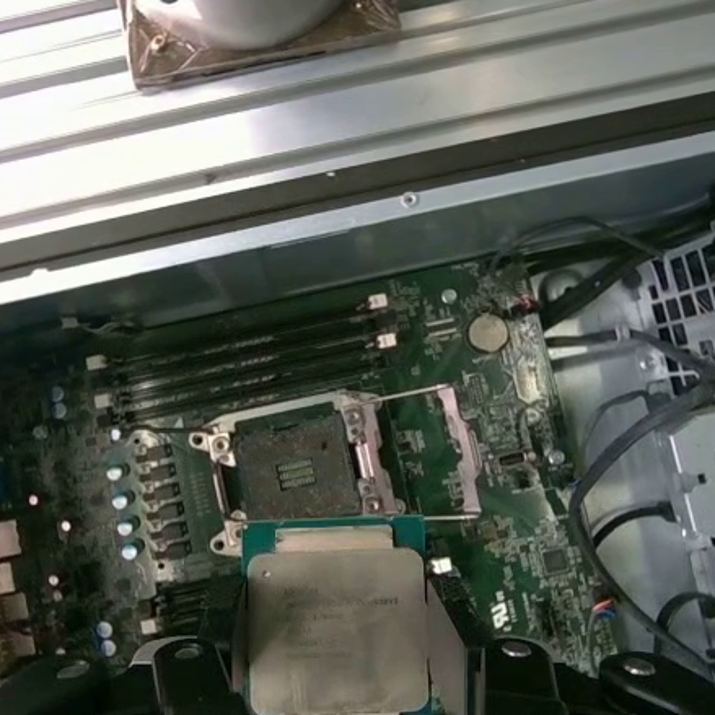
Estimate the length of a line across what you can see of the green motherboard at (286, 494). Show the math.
Real size ≈ 28.3 cm
Edge pixels: (15, 527), (570, 460)
Size in the image = sqrt((570 - 15)^2 + (527 - 460)^2) = 559 px
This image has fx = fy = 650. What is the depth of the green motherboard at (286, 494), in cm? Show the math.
Depth = focal length * real size / size in the image = 650 * 28.3 / 559 = 32.9 cm
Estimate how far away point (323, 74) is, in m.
0.38
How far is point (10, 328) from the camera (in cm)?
28.6
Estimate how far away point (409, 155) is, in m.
0.20
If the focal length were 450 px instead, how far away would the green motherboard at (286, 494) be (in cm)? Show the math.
Depth = focal length * real size / size in the image = 450 * 28.3 / 559 = 22.8 cm
